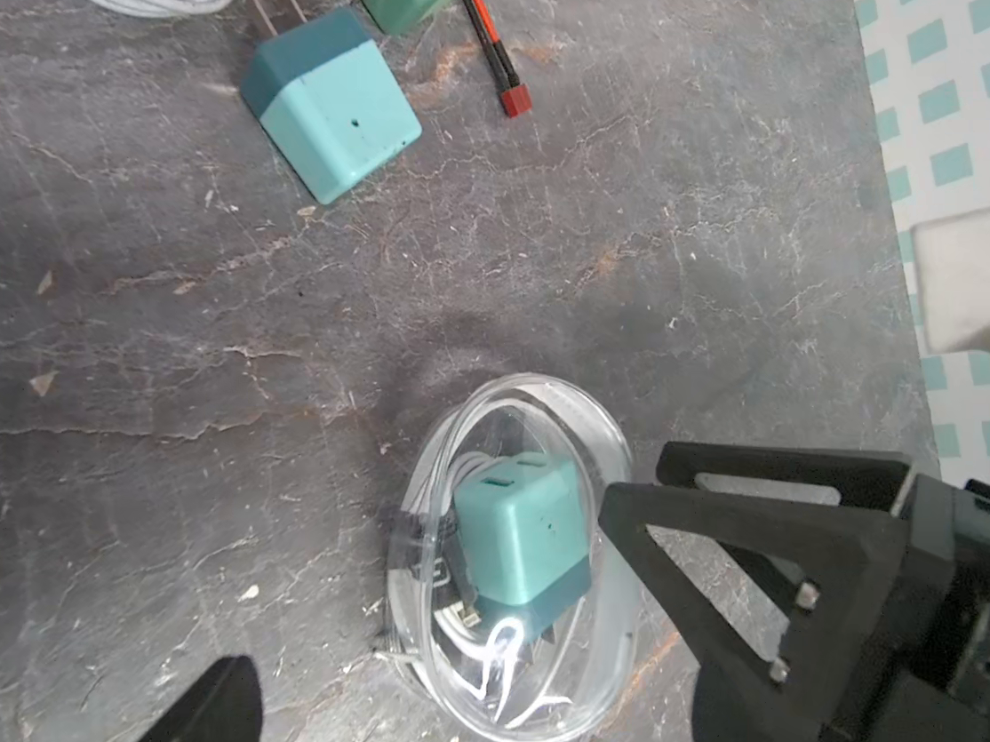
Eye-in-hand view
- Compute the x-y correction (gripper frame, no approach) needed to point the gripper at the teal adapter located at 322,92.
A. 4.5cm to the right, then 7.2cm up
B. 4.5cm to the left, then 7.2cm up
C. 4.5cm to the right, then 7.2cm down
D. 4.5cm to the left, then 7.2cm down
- B.
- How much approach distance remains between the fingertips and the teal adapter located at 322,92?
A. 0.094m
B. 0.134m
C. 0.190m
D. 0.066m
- B.
